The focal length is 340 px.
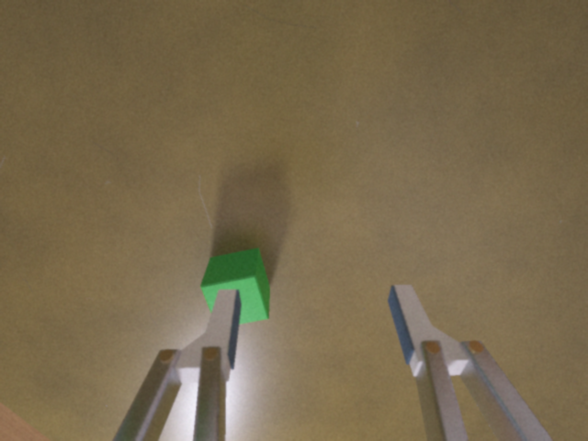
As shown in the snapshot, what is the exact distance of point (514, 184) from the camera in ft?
0.719

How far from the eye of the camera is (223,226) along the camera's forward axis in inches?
8.81

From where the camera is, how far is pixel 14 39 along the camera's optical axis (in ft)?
0.572

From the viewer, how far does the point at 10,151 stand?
198 millimetres

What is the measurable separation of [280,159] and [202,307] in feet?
0.409

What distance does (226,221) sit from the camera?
8.76 inches

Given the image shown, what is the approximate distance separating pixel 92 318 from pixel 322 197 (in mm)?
190

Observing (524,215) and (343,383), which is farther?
(343,383)

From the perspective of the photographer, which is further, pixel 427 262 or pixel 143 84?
pixel 427 262

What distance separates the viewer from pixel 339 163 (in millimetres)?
209

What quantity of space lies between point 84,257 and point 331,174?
0.567 feet

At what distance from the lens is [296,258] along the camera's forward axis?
23.7 centimetres

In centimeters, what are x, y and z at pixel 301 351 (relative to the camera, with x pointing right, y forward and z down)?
(0.6, 27.4, 10.4)

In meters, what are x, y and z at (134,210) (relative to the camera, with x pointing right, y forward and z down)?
(-0.101, 0.217, -0.006)

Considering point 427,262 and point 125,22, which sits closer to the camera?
point 125,22

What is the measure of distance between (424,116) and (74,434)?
15.11 inches

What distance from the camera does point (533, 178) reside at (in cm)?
21.8
